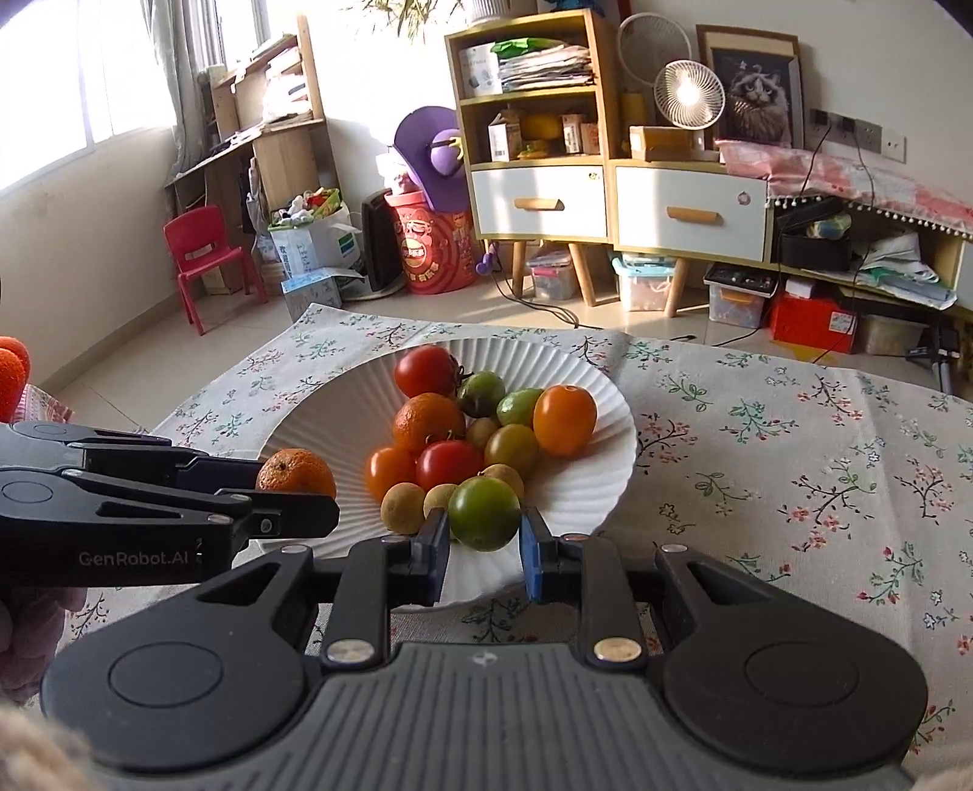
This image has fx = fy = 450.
As for the orange tomato @ (565, 410) and the white ribbed plate @ (342, 421), the farther away is the white ribbed plate.
The Euclidean distance from the green tomato @ (484, 506) to the white ribbed plate @ (342, 421) measures 127 millimeters.
From the look of it, the green tomato @ (484, 506) is 115 millimeters from the camera.
The real width of the orange tomato @ (565, 410) is roughly 24 millimeters.
The distance separating the orange tomato @ (565, 410) and the small orange @ (427, 418) is roughly 60 millimeters.
